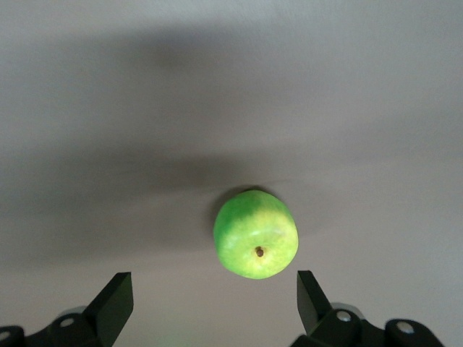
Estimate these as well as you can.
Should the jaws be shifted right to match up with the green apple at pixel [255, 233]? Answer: yes
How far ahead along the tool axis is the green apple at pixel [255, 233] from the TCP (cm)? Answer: about 8.1 cm
